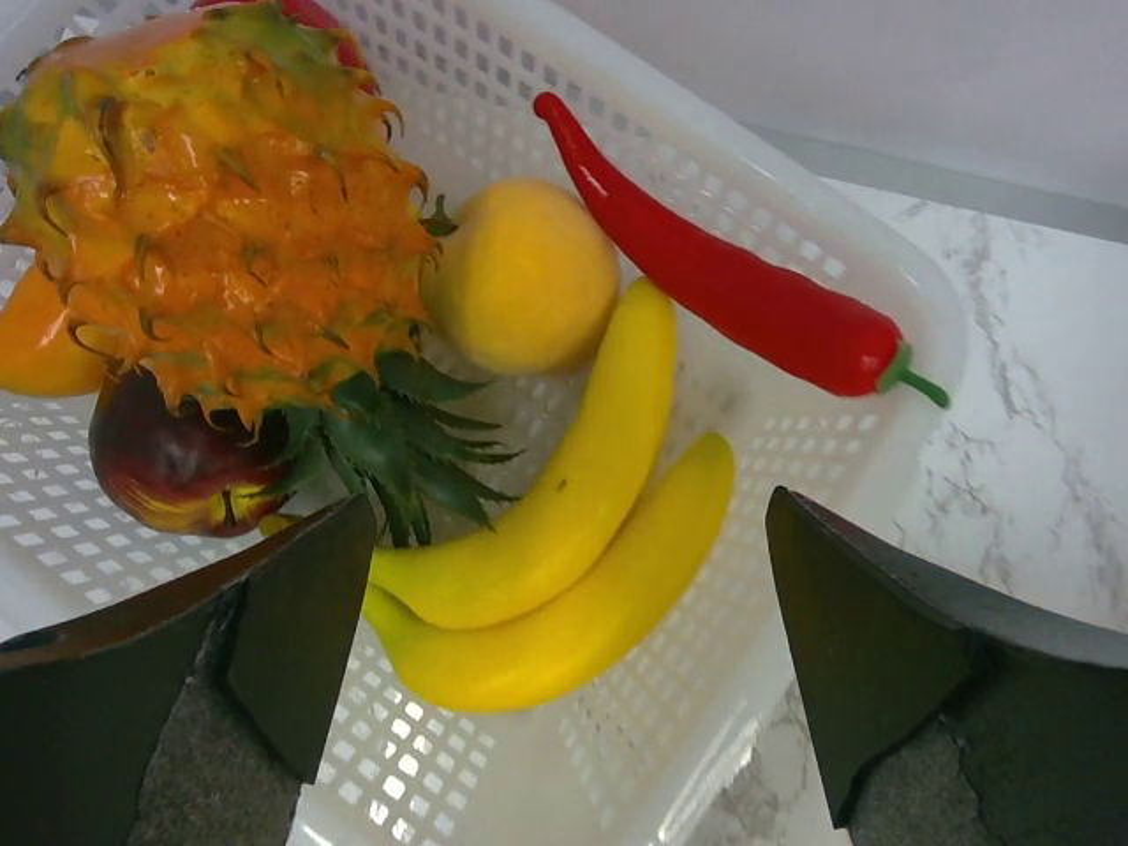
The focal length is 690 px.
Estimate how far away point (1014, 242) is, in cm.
34.2
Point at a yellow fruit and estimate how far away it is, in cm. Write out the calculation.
Position in the image: (522, 289)
Edge pixels: (483, 365), (570, 196)
Apparent size = √((570 - 483)² + (365 - 196)²) = 190 px
True size ≈ 7.4 cm
Depth = focal length · true size / apparent size = 690 · 7.4 / 190 = 26.9 cm
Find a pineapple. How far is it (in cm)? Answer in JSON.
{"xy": [214, 189], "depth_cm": 15.2}
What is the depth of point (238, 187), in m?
0.154
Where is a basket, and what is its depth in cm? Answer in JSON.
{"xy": [621, 762], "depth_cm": 23.0}
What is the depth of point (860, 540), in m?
0.108
